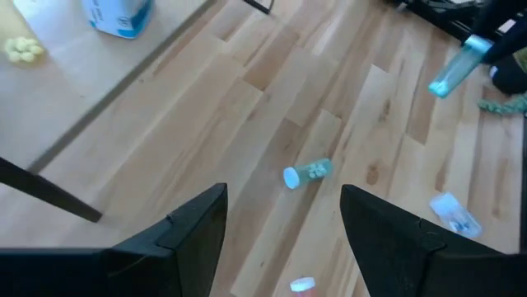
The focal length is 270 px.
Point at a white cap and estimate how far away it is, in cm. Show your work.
Location: (291, 178)
Edges: (289, 168), (294, 188)
Size in the image = √((294 - 289)² + (188 - 168)²) = 21 px
True size ≈ 2.6 cm
Depth = focal length × true size / size in the image = 270 × 2.6 / 21 = 33.4 cm
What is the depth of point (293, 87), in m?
0.407
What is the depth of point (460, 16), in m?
0.528
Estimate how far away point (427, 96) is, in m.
0.467
